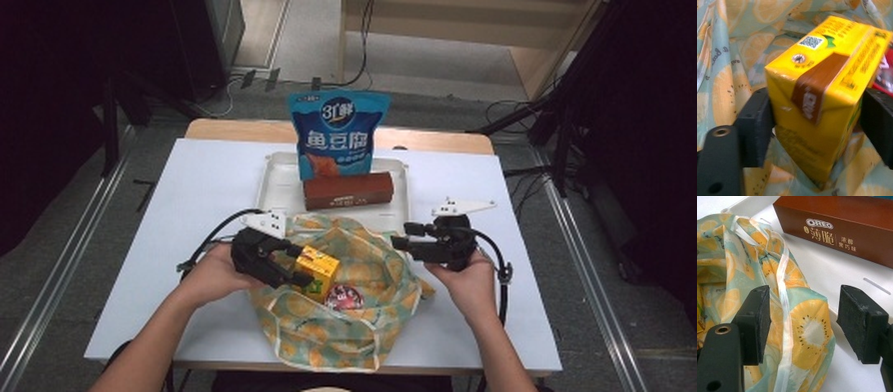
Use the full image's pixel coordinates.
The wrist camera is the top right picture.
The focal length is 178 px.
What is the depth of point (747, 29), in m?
0.154
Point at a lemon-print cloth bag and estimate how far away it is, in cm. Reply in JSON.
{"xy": [700, 82], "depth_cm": 11.9}
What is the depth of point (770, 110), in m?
0.086
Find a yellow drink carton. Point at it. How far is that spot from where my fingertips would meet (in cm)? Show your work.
Where the fingertips would meet: at (815, 101), depth ≈ 11.2 cm
Yellow drink carton: at (822, 82), depth ≈ 6.8 cm
Ahead = object depth − fingertip depth = 6.8 − 11.2 = -4.4 cm
Right of the fingertips ≈ -0.1 cm
Down from the fingertips ≈ -0.8 cm
Straight-line distance = √(ahead² + right² + down²) = √((-4.4)² + (-0.1)² + (-0.8)²) = 4.5 cm
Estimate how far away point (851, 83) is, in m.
0.069
